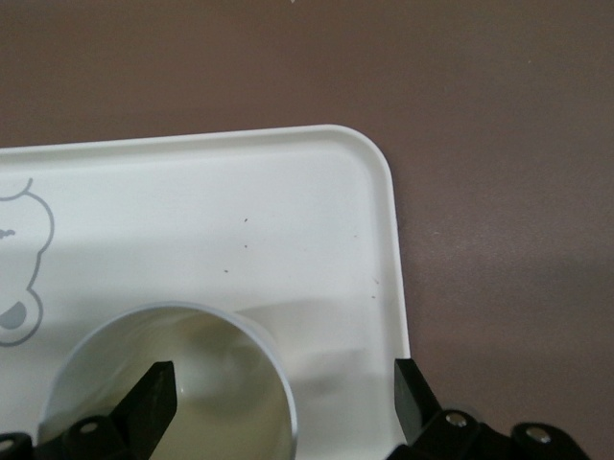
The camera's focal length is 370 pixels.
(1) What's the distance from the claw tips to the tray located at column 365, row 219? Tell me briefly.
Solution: Estimated at 3.4 in.
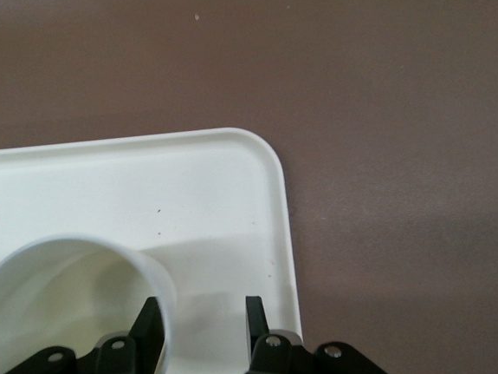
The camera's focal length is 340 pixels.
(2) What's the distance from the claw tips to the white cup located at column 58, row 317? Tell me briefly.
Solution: Estimated at 3.2 in.
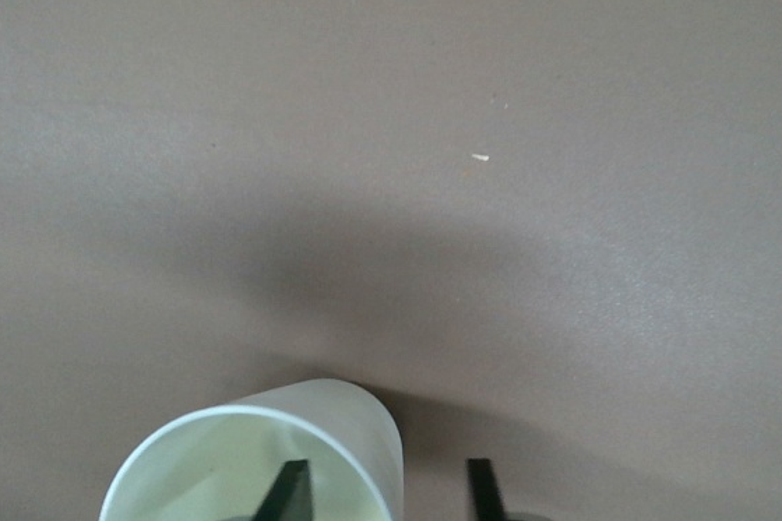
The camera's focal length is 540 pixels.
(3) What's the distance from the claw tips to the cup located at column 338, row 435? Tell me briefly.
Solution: Estimated at 1.5 in.
